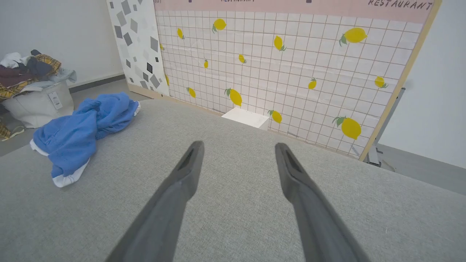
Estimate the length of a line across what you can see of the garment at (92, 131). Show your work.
Real size ≈ 22.2 cm
Opposite edges: (50, 159), (139, 102)
Size in the image = √((139 - 50)² + (159 - 102)²) = 106 px
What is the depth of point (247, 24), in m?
0.804
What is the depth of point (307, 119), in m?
0.849
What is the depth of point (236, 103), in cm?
103.2
